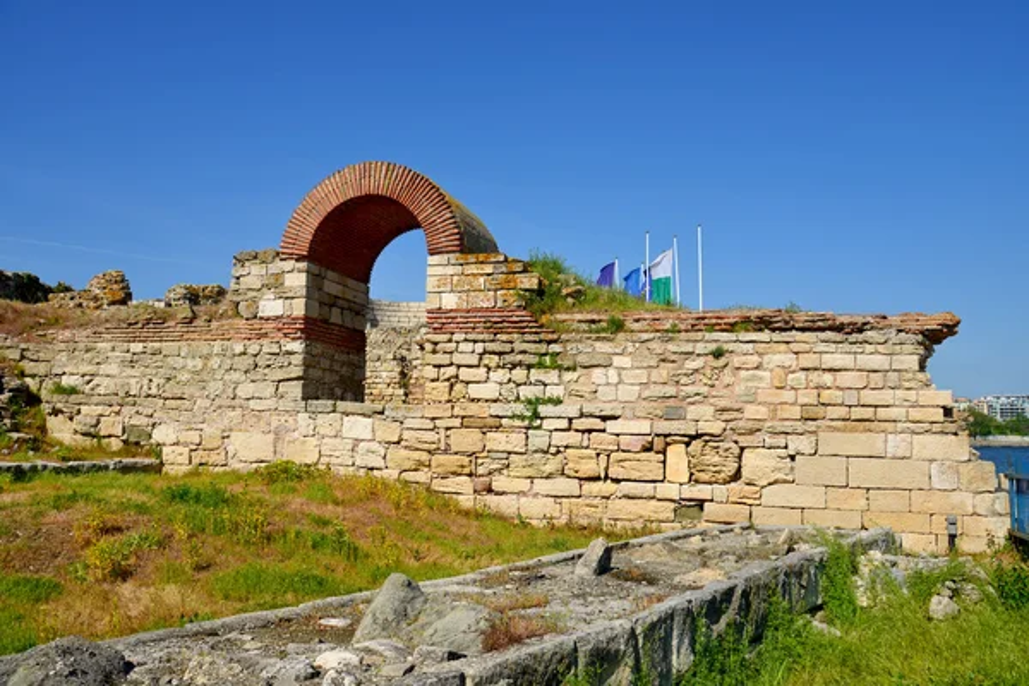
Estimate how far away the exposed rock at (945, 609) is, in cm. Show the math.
Edge pixels: (928, 607), (959, 607)
Physical span ≈ 23.9 cm
Apparent span = 959 - 928 = 31 px
Focal length ≈ 790 px
Depth = focal length × physical span / apparent span = 790 × 23.9 / 31 = 609.1 cm
